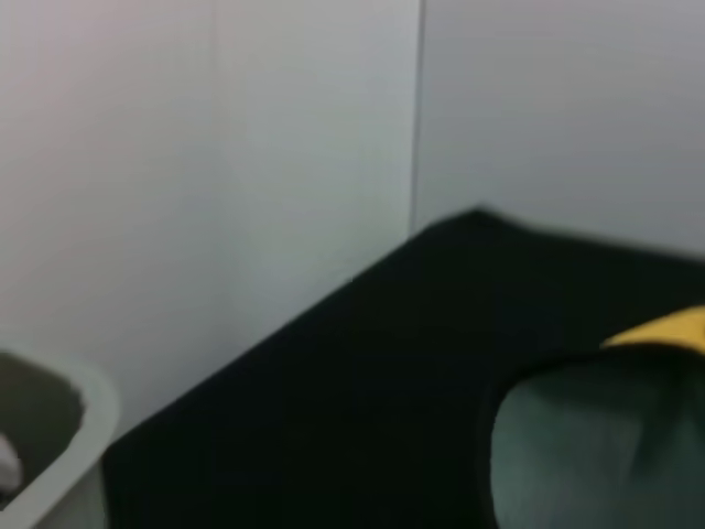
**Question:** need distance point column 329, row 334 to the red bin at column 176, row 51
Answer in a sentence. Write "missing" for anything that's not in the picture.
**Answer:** missing

